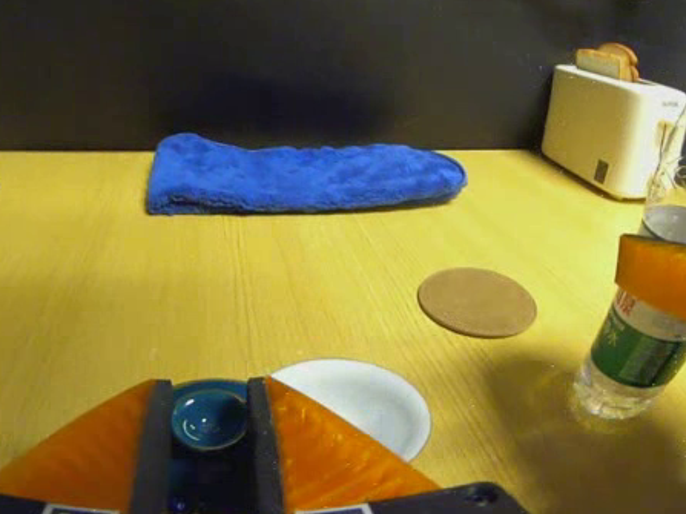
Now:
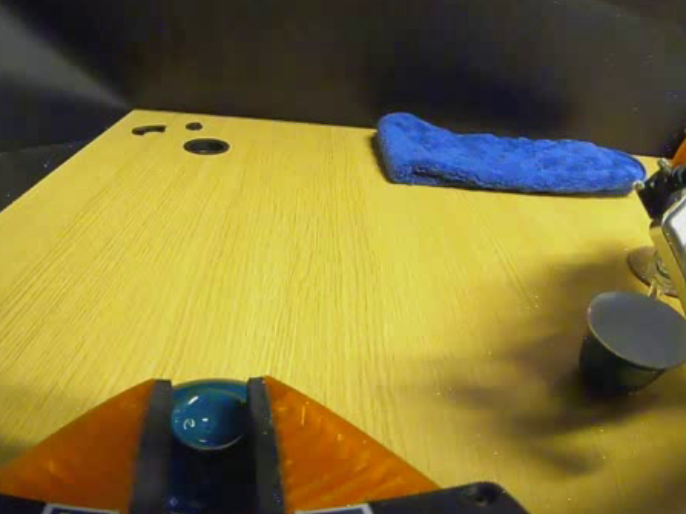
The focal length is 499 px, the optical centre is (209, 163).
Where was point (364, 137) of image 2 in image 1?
[146, 163]
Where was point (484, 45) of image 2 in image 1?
[263, 50]
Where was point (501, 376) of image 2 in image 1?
hidden
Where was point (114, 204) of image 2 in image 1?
out of view
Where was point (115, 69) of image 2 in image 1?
out of view
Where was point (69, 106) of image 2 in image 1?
out of view
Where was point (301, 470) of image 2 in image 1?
on the gripper
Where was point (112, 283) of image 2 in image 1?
out of view
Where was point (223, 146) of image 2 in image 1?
out of view
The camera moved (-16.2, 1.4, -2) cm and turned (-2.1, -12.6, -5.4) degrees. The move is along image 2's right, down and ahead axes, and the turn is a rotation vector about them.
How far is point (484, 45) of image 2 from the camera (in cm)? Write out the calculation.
Match in image 1: (263, 50)
Lens distortion: too large to triangulate
Estimated depth ≈ 58.5 cm
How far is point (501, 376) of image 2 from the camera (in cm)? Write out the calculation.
Match in image 1: hidden, so can't triangulate
Estimated depth ≈ 23.4 cm
